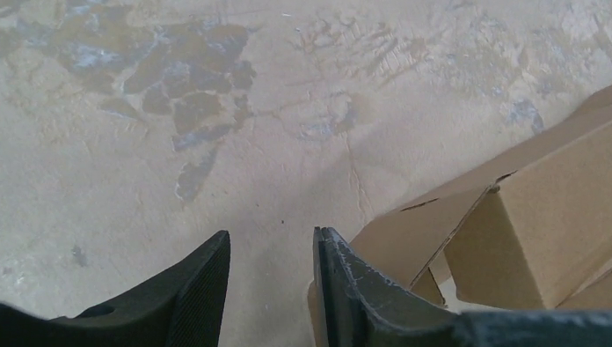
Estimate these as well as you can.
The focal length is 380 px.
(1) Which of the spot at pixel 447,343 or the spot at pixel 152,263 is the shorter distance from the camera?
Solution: The spot at pixel 447,343
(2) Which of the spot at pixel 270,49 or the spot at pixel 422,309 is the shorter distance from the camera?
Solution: The spot at pixel 422,309
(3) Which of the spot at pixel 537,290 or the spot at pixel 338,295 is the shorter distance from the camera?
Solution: The spot at pixel 338,295
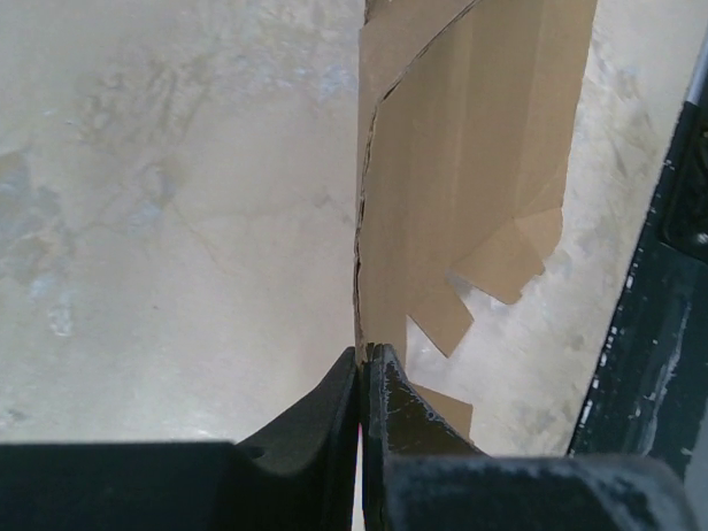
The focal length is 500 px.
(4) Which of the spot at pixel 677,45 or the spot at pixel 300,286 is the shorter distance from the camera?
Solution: The spot at pixel 300,286
